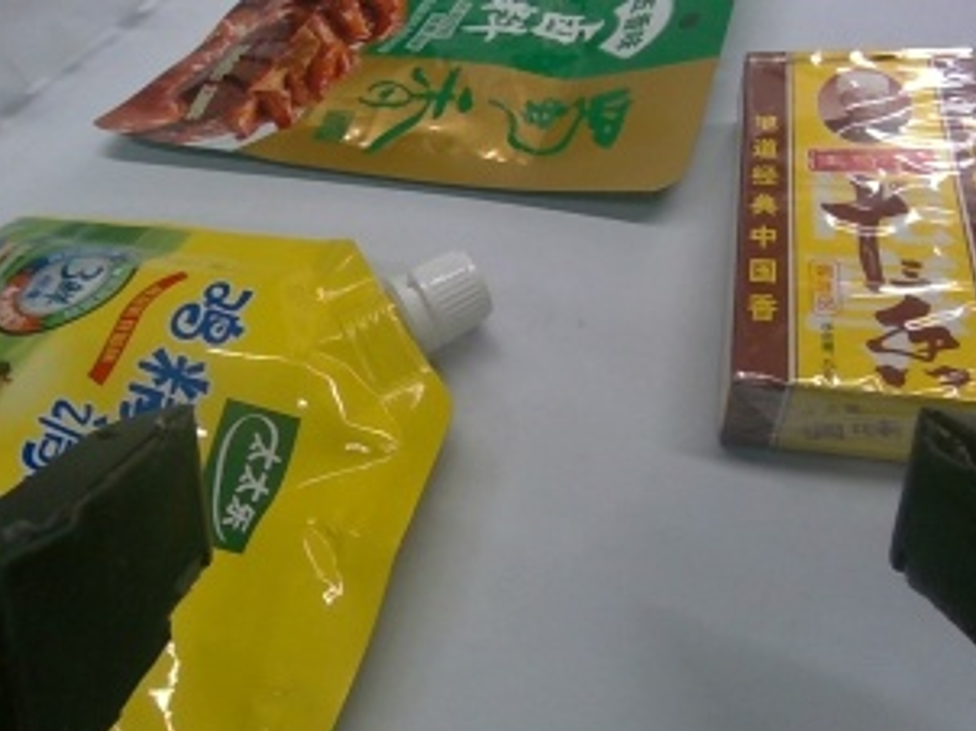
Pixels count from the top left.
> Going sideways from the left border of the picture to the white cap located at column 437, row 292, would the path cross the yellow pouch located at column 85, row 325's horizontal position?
yes
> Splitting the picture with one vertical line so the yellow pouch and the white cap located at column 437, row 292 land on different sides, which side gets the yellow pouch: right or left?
left
